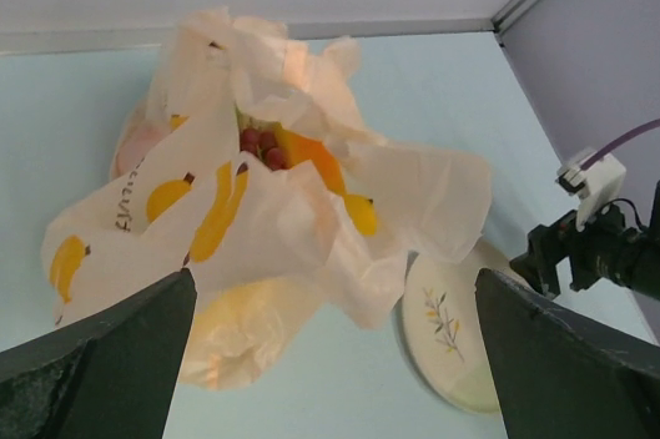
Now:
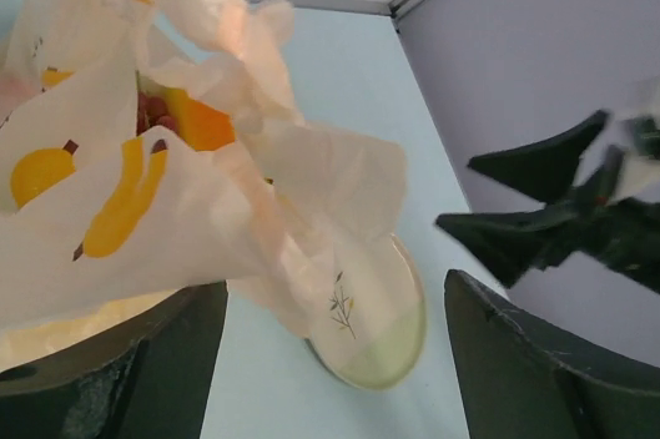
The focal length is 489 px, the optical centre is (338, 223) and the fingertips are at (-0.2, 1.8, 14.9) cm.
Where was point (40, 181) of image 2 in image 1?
[163, 206]
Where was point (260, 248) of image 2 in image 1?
[319, 247]
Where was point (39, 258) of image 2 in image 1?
[161, 263]
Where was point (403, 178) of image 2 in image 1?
[488, 190]
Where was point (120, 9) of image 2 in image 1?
[220, 61]
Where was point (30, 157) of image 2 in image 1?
[159, 189]
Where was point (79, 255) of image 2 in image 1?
[187, 261]
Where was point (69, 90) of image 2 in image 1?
[186, 131]
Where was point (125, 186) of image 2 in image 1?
[218, 203]
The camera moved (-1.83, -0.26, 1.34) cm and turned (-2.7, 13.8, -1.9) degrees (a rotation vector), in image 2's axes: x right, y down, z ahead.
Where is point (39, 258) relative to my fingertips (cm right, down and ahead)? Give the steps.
Same point in image 1: (161, 263)
Lens distortion: small
With the camera's turn undone = (161, 263) rotated by (2.7, -13.8, 1.9) degrees = (12, 235)
Parallax in x = 12 - 39 = -27 px
Pixels from centre = 12 - 338 = -326 px
Depth = (focal length · move right - pixels from centre · move ahead) / parallax = (489 · (-1.83) - (-326) · 1.34) / (-27) = (-894.87 - (-436.84)) / (-27) = -458.03 / (-27) = 17.0 cm
Right of the camera = (x - centre x) · depth / focal length = (39 - 338) · 17.0 / 489 = -10.4 cm
Down from the camera = (y - centre y) · depth / focal length = (258 - 223) · 17.0 / 489 = 1.2 cm
Offset = (right, down, depth) - fingertips = (-10.4, 1.2, 17.0) - (-0.2, 1.8, 14.9) = (-10.2, -0.6, 2.1) cm
If I closed now, would that point be between the fingertips? no
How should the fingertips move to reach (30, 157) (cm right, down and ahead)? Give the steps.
Same point in image 1: (159, 189)
Lens distortion: small, but the parallax is too slight for a reliable depth
Estimated depth ≈ 24.9 cm
Right of the camera ≈ -15.9 cm
Down from the camera ≈ -3.4 cm
Offset = (right, down, depth) - fingertips = (-15.9, -3.4, 24.9) - (-0.2, 1.8, 14.9) = (-15.7, -5.2, 10.0) cm
If I closed now, would that point be between the fingertips? no
